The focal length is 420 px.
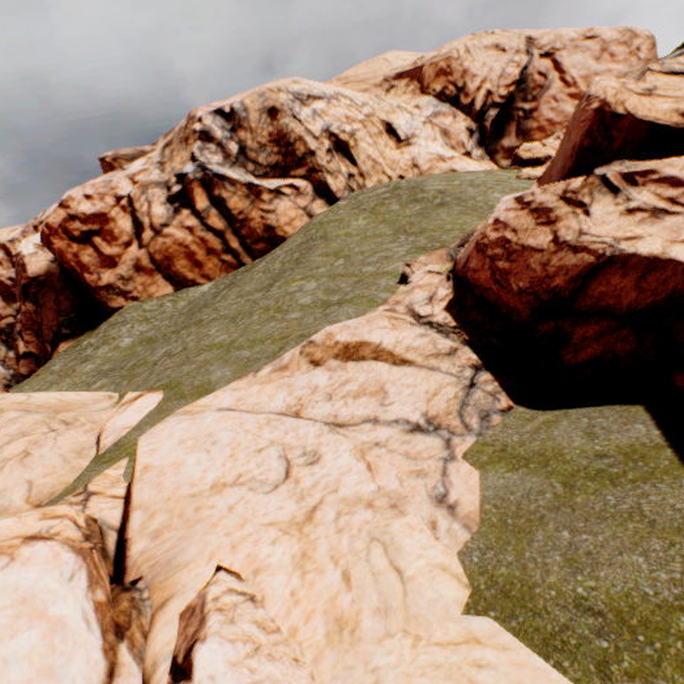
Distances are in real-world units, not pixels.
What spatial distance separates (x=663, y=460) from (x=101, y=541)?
31.4 feet

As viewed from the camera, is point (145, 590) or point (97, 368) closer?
point (145, 590)

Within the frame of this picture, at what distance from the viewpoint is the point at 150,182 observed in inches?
1425

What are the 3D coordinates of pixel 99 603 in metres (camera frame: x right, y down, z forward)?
(-3.13, 3.39, 5.41)

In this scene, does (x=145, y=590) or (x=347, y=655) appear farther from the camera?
(x=145, y=590)

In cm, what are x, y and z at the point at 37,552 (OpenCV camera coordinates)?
(-383, 266, 529)

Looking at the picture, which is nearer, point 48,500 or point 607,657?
point 607,657

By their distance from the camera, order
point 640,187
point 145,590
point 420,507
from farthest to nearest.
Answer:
point 640,187 → point 420,507 → point 145,590

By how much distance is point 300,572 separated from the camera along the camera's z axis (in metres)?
6.50

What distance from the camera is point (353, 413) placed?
1013cm

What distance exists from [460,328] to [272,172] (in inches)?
1205

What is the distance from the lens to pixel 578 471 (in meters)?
7.27

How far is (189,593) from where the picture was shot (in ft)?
19.6

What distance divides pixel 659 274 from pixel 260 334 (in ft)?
43.3

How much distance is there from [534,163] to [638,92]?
31.5 m

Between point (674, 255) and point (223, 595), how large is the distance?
9.80m

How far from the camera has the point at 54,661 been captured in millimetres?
4849

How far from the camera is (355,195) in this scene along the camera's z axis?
36264mm

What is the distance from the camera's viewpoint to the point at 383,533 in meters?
7.08

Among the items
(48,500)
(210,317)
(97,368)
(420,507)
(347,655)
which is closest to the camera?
(347,655)

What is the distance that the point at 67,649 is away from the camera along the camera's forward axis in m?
4.93

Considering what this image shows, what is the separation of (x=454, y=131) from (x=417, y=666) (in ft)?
170

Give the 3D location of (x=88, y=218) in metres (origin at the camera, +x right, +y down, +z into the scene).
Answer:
(-22.04, -10.71, 37.00)
